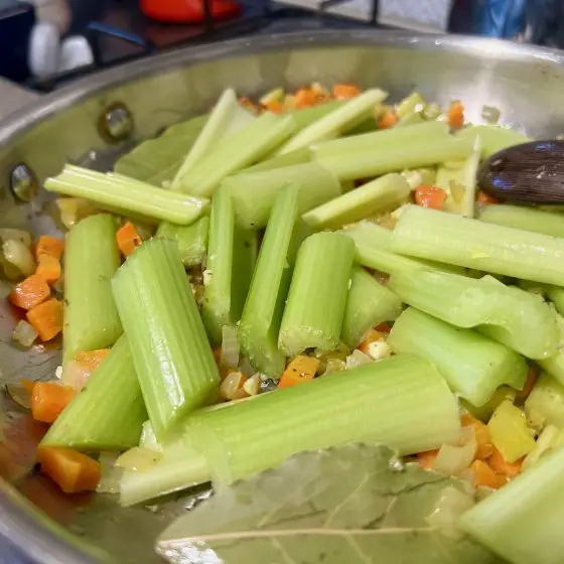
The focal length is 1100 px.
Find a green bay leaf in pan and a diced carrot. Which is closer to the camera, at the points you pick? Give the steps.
Green bay leaf in pan: at (161, 153), depth ~ 37.4 cm
Diced carrot: at (68, 468), depth ~ 26.6 cm
Compare the depths: 26.6 < 37.4
Answer: diced carrot
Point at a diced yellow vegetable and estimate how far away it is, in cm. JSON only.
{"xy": [511, 432], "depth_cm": 27.7}
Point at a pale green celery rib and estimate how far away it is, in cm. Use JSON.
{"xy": [328, 418], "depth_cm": 26.7}
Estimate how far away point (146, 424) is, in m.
0.283
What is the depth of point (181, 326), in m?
0.285
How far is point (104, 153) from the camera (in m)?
0.380
